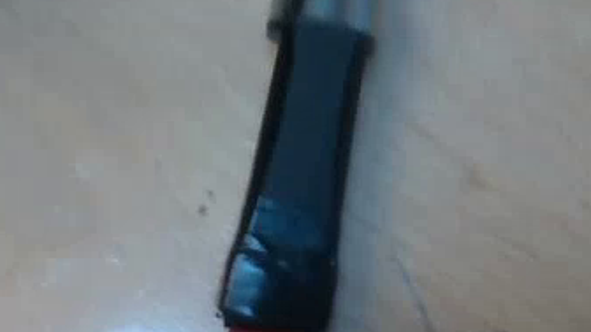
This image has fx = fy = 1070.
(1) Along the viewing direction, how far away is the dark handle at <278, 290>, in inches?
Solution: 9.6in
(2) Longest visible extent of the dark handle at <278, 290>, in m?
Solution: 0.071m
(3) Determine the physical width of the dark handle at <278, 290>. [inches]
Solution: 0.8in
